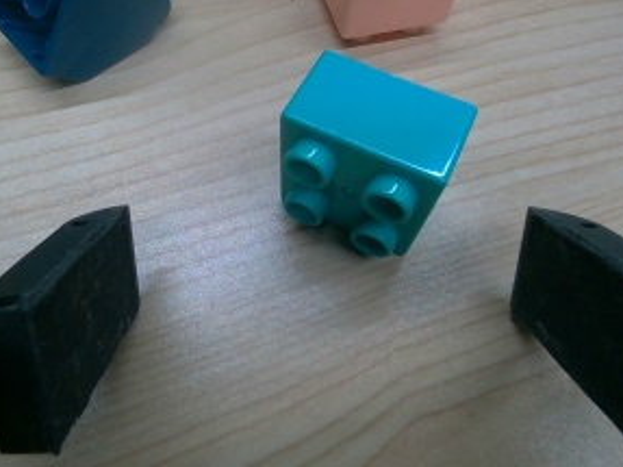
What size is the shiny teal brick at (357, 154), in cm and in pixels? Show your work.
Actual span: about 3.1 cm
Edges: (281, 123), (442, 189)
Span in the image = sqrt((442 - 281)^2 + (189 - 123)^2) = 174 px
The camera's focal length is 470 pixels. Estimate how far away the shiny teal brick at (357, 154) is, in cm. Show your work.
Depth = focal length * actual span / span in the image = 470 * 3.1 / 174 = 8.4 cm
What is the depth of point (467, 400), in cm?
9.3
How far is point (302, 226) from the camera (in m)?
0.111
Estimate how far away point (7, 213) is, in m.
0.112
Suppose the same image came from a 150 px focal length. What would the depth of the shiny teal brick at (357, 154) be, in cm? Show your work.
Depth = focal length * actual span / span in the image = 150 * 3.1 / 174 = 2.7 cm
